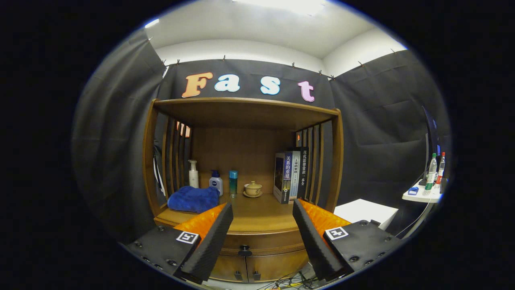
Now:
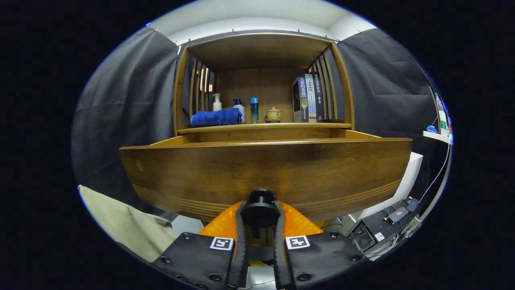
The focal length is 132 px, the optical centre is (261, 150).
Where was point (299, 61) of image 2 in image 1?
[288, 126]
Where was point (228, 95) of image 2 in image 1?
[205, 158]
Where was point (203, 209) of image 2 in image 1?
out of view
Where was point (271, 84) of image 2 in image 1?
[253, 150]
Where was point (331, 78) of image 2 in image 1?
[322, 163]
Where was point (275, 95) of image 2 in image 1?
[257, 164]
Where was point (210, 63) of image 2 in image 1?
[186, 119]
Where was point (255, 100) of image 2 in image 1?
[234, 175]
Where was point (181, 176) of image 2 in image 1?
out of view
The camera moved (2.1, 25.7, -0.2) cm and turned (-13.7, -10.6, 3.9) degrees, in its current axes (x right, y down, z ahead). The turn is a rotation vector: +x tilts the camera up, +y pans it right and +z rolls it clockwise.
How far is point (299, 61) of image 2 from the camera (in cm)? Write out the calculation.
Match in image 1: (288, 126)
Lens distortion: too large to triangulate
Estimated depth ≈ 49.6 cm
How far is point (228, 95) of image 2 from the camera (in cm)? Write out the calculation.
Match in image 1: (205, 158)
Lens distortion: too large to triangulate
Estimated depth ≈ 64.9 cm
